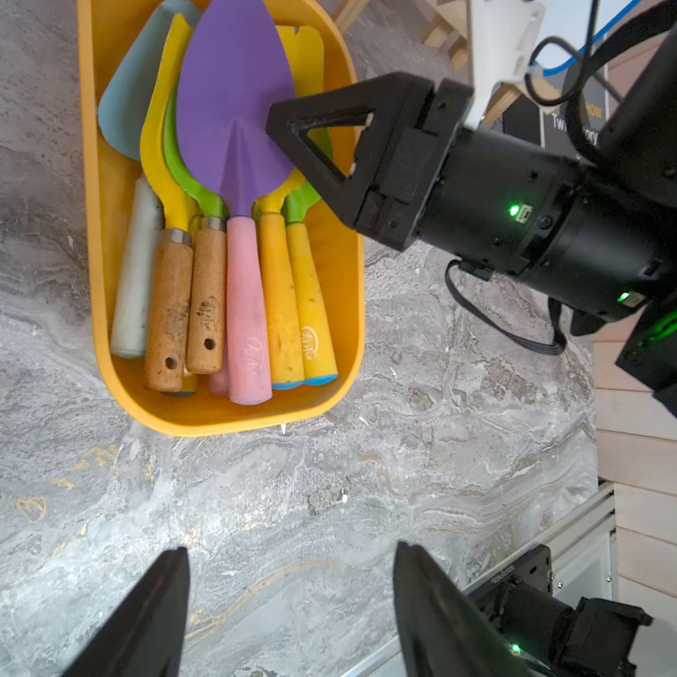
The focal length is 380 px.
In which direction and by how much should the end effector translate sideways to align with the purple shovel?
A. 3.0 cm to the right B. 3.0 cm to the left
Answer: B
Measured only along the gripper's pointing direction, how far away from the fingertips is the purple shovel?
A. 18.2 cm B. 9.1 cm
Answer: A
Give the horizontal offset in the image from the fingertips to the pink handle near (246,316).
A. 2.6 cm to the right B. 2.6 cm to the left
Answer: B
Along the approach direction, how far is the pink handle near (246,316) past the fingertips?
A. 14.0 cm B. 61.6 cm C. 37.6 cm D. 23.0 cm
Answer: A
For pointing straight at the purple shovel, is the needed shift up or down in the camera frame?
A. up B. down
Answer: A
